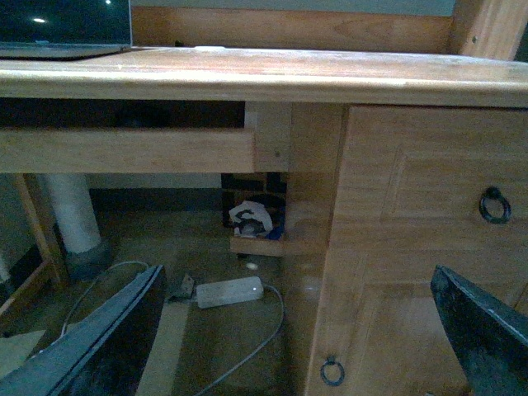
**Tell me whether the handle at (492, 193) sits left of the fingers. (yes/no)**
no

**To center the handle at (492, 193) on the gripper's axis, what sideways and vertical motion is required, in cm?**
right by 27.9 centimeters, down by 12.7 centimeters

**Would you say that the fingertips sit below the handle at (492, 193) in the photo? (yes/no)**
yes

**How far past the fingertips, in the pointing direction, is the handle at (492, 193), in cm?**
28.7 centimeters

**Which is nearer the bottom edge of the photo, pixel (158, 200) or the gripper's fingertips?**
the gripper's fingertips

